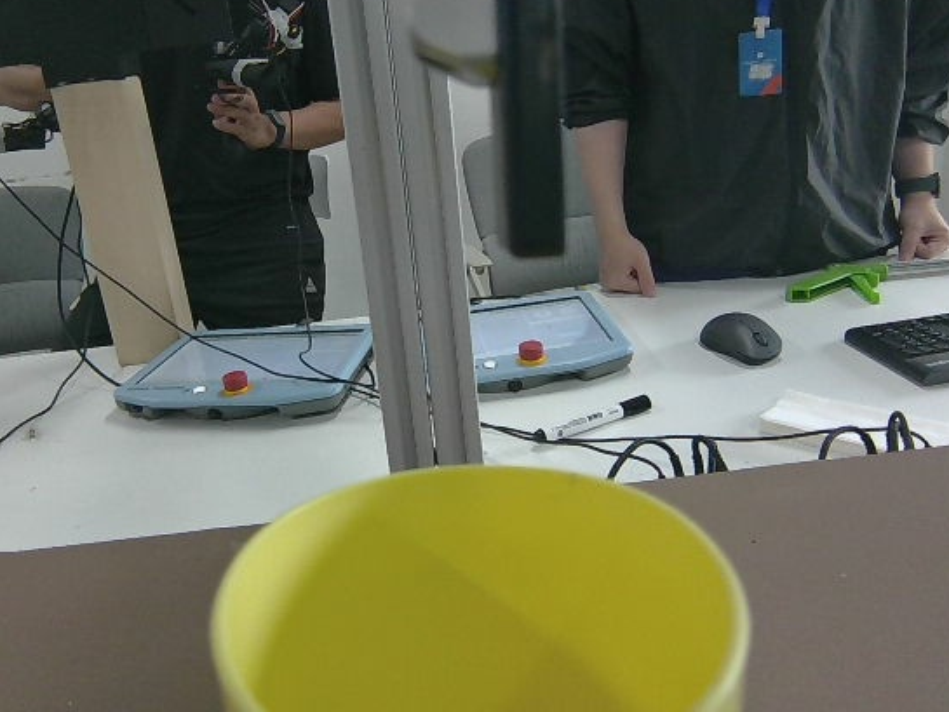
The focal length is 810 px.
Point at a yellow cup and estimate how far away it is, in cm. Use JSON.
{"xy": [467, 589], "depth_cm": 14.4}
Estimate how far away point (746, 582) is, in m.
0.46
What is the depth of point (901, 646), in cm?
40.4
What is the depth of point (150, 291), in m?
1.15
